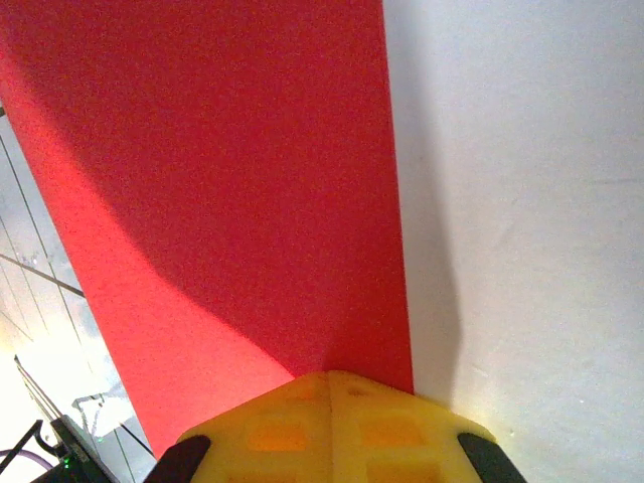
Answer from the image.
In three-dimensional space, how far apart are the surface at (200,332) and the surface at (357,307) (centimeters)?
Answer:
6.6 cm
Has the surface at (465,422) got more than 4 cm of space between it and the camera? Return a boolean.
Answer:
true
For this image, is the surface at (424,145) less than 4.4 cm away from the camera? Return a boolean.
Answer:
false
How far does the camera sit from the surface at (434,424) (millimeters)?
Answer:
65 mm
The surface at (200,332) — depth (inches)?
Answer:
4.9 in
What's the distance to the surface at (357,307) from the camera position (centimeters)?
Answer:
7.8 cm
